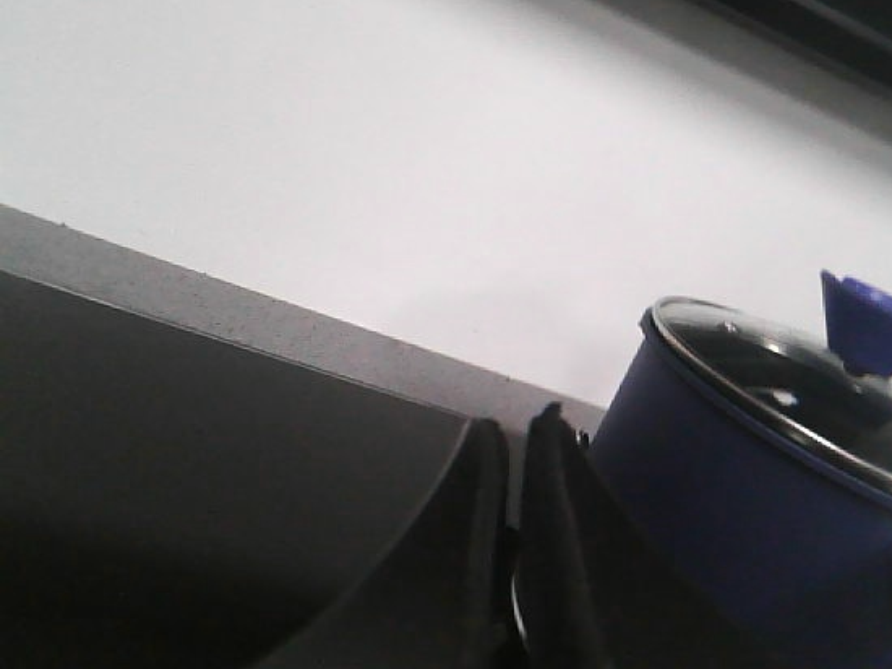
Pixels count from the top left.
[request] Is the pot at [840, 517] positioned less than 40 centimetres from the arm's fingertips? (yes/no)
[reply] yes
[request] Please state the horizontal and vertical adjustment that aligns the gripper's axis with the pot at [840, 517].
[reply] right 10.6 centimetres, down 10.1 centimetres
